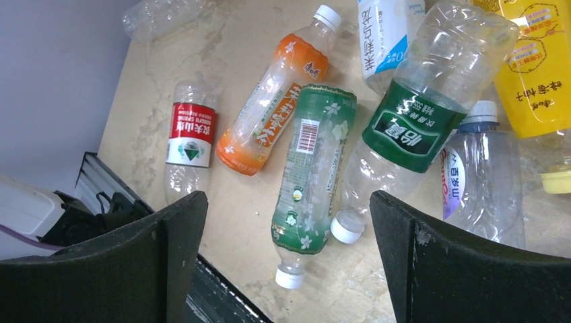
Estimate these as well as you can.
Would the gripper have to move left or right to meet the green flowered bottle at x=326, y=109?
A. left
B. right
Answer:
B
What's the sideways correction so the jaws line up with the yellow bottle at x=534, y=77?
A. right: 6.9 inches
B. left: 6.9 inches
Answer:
A
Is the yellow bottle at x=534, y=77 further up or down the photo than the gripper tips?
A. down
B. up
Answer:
B
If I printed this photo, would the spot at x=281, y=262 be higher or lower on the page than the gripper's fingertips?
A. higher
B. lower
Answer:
B
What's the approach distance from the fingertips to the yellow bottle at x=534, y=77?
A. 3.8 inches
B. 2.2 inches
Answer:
A
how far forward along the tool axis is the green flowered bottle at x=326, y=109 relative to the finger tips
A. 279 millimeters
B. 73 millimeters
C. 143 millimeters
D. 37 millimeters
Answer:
C
